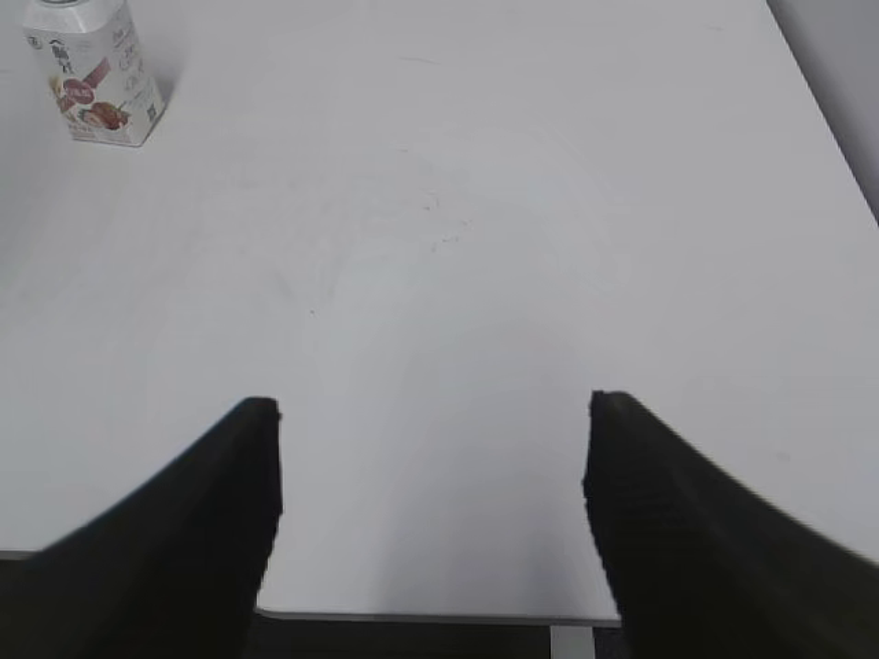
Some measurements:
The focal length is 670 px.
- the bottle seen at (84, 41) sideways correction: 210 millimeters to the left
- remaining stroke from the jaw tips to the bottle seen at (84, 41): 356 millimeters
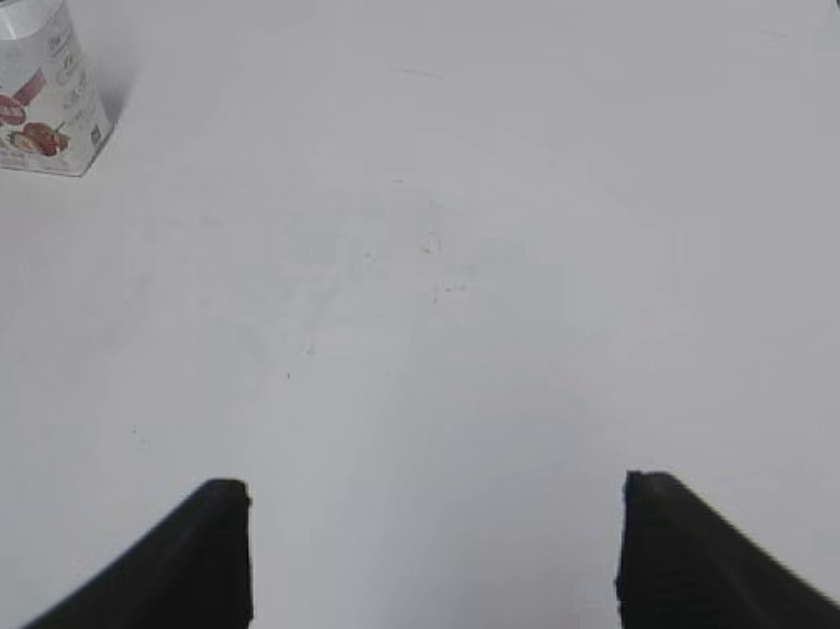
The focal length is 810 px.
- the bottle seen at (14, 50) sideways correction: 210 millimeters to the left
- remaining stroke from the jaw tips to the bottle seen at (14, 50): 355 millimeters
